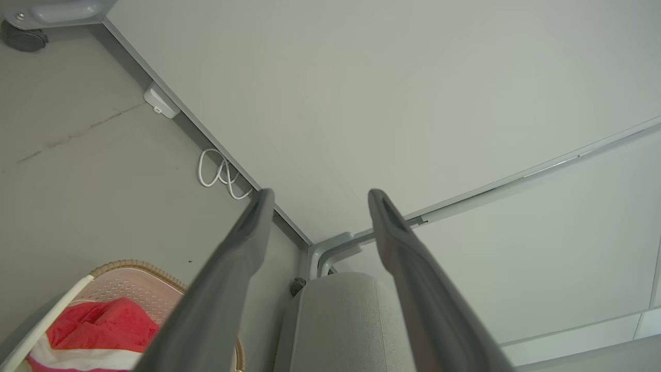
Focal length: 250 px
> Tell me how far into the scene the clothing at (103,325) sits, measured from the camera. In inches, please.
12.1 in.
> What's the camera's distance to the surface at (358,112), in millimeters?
681 mm.
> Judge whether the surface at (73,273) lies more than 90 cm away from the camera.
No.
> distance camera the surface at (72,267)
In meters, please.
0.397 m.
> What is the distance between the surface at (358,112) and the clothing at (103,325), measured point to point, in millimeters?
641 mm.
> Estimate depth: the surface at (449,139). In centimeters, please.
71.8 cm.
